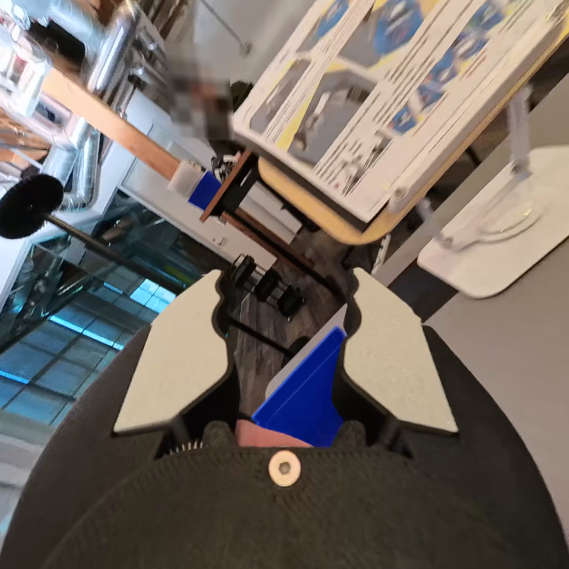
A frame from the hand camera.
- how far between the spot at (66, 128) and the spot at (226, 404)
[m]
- 3.249 m
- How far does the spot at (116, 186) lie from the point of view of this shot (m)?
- 3.511 m
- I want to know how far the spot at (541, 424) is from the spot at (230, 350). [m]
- 0.296 m
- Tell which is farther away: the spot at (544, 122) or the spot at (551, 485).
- The spot at (544, 122)
